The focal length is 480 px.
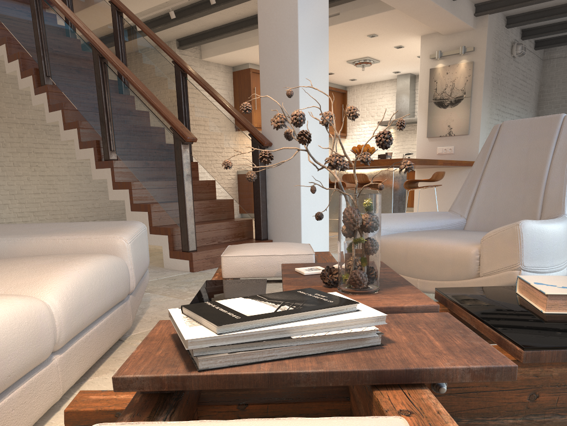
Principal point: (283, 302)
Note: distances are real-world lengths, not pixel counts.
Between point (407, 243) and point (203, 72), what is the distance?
25.1 feet

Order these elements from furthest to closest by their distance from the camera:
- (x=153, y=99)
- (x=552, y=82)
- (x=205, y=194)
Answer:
(x=552, y=82) > (x=205, y=194) > (x=153, y=99)

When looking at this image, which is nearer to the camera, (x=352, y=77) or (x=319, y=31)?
(x=319, y=31)

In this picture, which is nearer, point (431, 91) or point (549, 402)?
point (549, 402)

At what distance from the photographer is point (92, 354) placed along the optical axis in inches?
70.7

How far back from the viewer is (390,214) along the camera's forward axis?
2.69 metres

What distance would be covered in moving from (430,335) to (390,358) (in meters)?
0.17

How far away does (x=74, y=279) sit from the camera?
1.63 metres

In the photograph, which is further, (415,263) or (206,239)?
(206,239)

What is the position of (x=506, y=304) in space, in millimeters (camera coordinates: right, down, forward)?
(640, 5, 1383)

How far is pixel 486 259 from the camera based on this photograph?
6.45 feet

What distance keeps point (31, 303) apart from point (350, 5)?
6835 mm

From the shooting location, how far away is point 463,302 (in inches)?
56.1

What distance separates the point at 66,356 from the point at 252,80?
8.56 m

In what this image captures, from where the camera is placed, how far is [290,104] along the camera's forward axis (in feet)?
13.7

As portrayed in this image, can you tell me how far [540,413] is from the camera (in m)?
1.11

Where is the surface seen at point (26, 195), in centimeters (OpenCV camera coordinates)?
(-428, -179, 804)

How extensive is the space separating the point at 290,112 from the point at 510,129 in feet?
6.86

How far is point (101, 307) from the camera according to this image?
1.84 metres

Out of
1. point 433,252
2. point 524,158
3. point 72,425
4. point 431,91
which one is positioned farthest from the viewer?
point 431,91

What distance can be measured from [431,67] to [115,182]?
215 inches

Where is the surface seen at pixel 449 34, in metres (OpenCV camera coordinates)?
(2.46, -3.97, 7.15)

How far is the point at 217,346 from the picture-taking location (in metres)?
0.86
